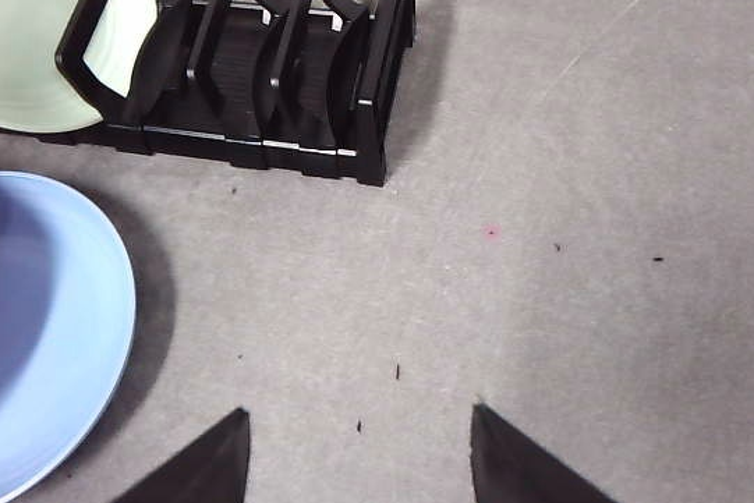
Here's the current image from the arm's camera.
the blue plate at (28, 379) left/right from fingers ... 17.8 centimetres to the left
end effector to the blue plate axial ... 19.5 centimetres
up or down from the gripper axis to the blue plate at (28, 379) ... down
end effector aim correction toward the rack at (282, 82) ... 3.9 centimetres to the left, 4.8 centimetres up
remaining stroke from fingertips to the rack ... 23.7 centimetres
